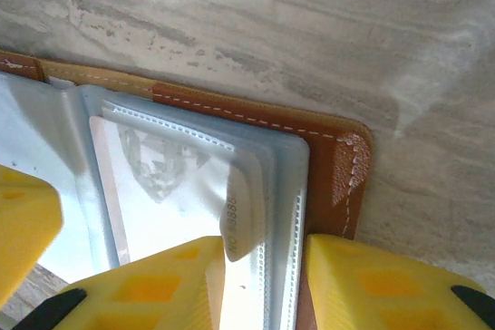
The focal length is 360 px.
* **pale card pixel:** <169, 189>
